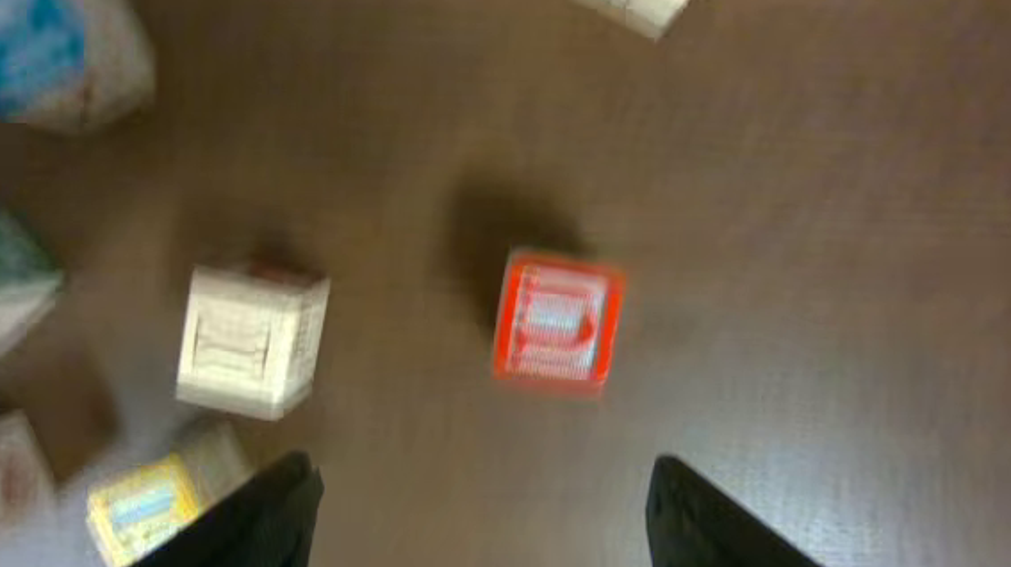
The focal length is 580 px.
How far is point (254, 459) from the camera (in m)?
0.190
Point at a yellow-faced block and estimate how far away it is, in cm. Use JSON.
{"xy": [154, 505], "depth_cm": 16.1}
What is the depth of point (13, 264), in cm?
17.5
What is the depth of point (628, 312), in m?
0.182
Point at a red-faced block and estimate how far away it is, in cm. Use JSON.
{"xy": [555, 320], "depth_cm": 15.2}
